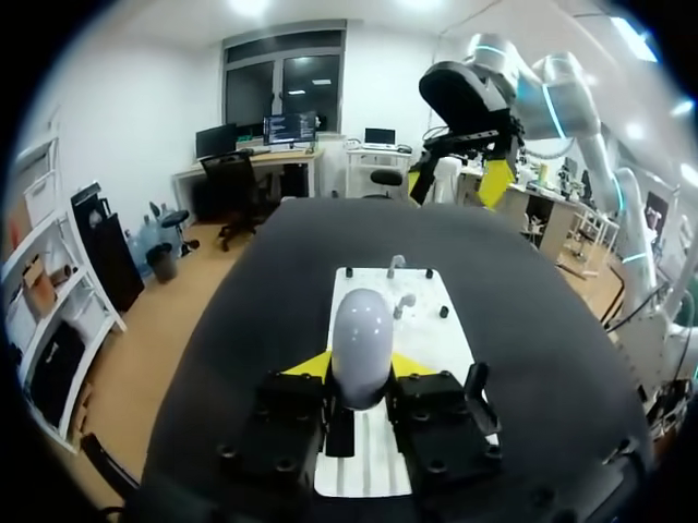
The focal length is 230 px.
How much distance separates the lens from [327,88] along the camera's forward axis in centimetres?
210.7

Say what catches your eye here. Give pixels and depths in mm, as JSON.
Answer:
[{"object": "case", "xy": [361, 345], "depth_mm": 80}]

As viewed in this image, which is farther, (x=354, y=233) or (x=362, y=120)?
(x=362, y=120)

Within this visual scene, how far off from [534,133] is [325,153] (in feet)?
8.044

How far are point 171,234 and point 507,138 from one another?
2.402 m

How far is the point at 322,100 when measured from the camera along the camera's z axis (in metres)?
2.196

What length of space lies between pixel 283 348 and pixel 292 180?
2129mm

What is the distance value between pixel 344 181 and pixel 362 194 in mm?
330

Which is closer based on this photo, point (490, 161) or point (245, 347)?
point (490, 161)

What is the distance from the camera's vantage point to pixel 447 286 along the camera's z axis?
329 mm

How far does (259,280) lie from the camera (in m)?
0.328

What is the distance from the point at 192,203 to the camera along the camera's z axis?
2.206 m

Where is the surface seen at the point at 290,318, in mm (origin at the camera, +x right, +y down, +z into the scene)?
(-84, 64, 268)

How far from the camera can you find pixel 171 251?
1.411 metres

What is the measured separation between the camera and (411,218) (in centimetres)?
54.6

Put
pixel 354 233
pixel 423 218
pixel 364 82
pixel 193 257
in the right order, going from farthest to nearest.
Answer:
pixel 364 82 → pixel 193 257 → pixel 423 218 → pixel 354 233

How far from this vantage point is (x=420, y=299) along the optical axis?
29.7cm

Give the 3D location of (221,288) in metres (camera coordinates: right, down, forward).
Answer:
(-0.212, 0.034, 0.308)
